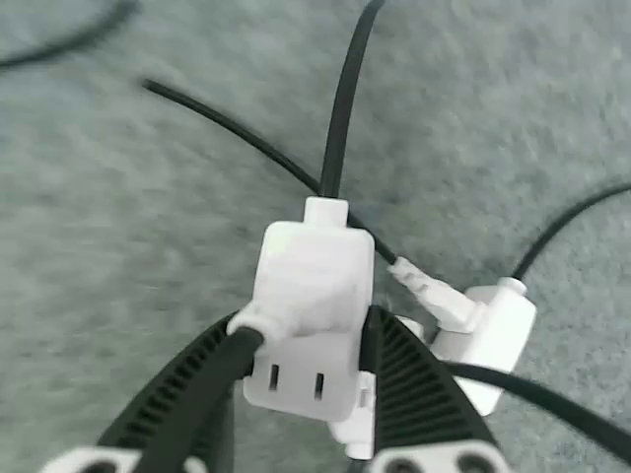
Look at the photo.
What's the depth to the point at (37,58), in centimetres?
around 16.9 cm
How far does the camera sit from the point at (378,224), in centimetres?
around 19.5 cm
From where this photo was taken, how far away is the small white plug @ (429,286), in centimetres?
around 17.6 cm
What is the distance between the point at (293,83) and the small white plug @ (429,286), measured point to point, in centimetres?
around 10.2 cm
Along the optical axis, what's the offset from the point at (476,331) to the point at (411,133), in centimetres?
around 3.0 cm
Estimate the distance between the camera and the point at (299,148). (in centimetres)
around 18.9 cm
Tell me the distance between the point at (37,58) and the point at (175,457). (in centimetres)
around 16.6 cm
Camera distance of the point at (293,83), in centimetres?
around 18.9 cm
